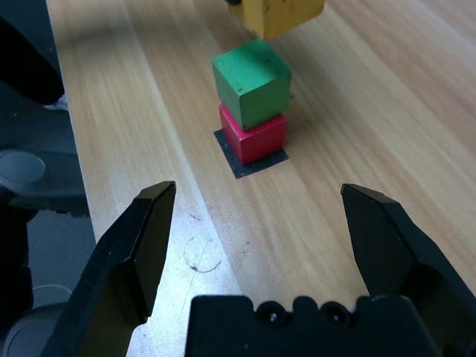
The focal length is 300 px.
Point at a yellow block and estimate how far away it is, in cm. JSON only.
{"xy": [268, 18], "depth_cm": 14.9}
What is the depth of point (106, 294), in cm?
7.1
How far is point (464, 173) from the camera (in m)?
0.230
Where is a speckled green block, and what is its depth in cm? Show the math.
Position in the image: (251, 77)
Edge pixels: (236, 49), (272, 117)
Apparent span = √((272 − 236)² + (117 − 49)²) = 77 px
Physical span ≈ 5.6 cm
Distance = focal length × physical span / apparent span = 300 × 5.6 / 77 = 21.8 cm
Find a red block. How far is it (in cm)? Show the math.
Position in the image: (253, 144)
Edge pixels: (224, 132), (282, 143)
Apparent span = √((282 − 224)² + (143 − 132)²) = 59 px
Physical span ≈ 5.1 cm
Distance = focal length × physical span / apparent span = 300 × 5.1 / 59 = 25.9 cm
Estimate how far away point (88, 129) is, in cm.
28.6
